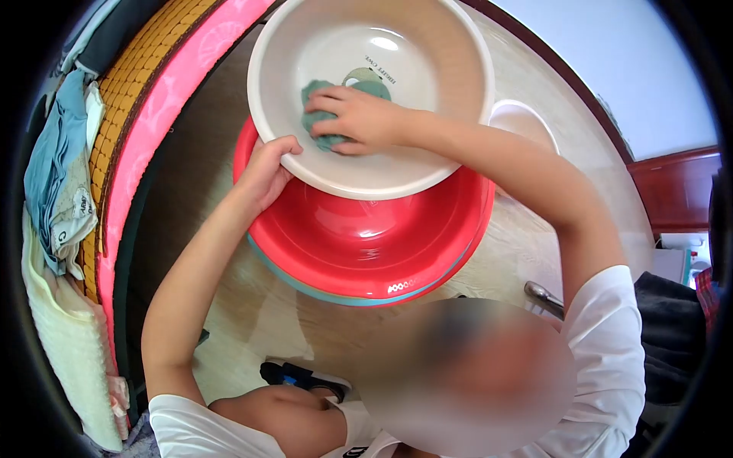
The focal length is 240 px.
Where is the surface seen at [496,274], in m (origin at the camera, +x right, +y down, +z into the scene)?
(0.405, 0.150, 0.670)

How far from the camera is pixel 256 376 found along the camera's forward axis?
0.56 meters

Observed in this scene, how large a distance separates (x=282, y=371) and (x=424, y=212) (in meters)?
0.60

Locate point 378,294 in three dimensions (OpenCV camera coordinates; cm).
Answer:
(1.0, 9.4, 32.4)

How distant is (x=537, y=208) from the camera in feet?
0.73

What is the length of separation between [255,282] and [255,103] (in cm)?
53.8

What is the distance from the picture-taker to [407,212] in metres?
0.49

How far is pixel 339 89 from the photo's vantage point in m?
0.30

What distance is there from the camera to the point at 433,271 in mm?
339

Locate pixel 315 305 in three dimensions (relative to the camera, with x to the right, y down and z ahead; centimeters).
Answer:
(-16.4, 22.7, 64.6)

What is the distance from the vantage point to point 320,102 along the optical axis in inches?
12.16

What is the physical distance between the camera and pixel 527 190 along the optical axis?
0.22 m

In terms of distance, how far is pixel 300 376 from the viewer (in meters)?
0.57

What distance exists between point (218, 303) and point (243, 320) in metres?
0.10

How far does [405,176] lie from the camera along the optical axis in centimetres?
39.7
